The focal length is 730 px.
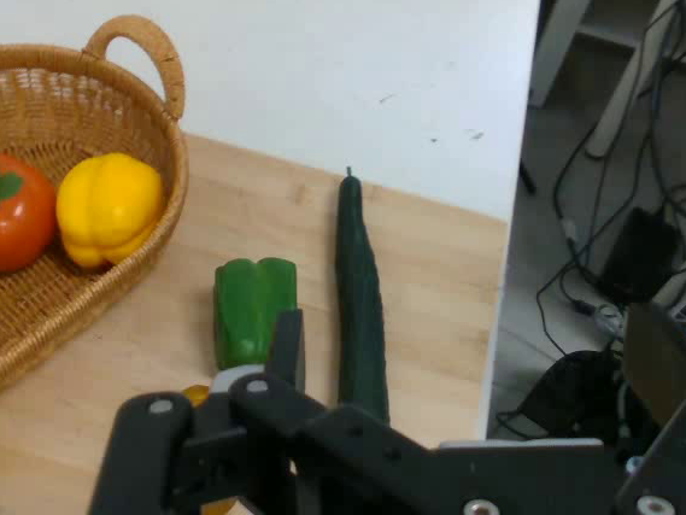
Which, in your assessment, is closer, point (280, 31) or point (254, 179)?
point (254, 179)

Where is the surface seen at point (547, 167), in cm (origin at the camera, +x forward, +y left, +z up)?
(166.8, -46.8, 20.7)

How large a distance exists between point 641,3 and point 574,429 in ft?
4.32

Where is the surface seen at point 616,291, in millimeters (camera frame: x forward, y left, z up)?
(1414, -527, -65)

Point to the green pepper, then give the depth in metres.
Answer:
[252,309], 0.510 metres

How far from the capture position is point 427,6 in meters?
0.85

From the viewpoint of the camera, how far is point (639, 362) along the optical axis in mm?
177

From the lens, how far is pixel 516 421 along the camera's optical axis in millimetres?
1208

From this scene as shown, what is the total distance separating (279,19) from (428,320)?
395mm

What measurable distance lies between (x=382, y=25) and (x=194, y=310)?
0.42 metres

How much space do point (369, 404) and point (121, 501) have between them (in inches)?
16.48

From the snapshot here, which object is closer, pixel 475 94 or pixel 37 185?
pixel 37 185

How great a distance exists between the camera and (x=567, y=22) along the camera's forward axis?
5.229 ft

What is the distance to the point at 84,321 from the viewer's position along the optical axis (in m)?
0.52

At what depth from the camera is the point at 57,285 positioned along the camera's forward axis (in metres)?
0.56

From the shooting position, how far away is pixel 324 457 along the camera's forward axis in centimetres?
11.4

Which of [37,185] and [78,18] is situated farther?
[78,18]

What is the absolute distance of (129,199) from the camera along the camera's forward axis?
533 millimetres
